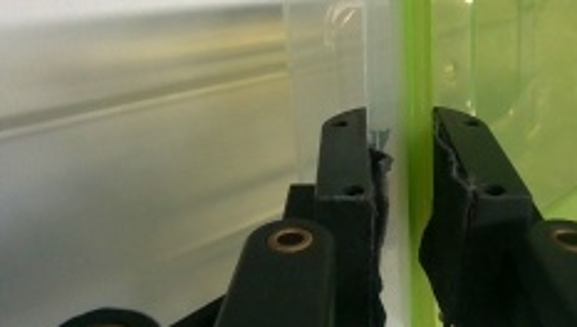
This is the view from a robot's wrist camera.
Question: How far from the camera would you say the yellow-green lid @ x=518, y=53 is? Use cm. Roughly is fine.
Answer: 17

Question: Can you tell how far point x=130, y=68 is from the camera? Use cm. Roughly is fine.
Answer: 19

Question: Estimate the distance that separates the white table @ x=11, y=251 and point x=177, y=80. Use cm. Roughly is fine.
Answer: 7

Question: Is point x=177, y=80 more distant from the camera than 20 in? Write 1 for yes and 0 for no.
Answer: 0

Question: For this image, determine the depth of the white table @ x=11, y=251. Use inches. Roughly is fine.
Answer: 6

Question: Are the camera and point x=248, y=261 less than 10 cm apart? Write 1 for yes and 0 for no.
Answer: 1

